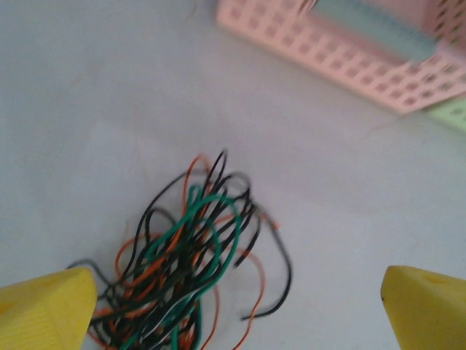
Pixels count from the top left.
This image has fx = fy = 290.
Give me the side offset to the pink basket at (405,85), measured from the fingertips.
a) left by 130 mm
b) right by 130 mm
b
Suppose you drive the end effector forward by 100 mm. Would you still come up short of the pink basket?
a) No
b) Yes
b
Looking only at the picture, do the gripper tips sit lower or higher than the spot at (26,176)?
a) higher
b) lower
b
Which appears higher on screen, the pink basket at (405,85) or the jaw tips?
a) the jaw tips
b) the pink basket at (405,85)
b
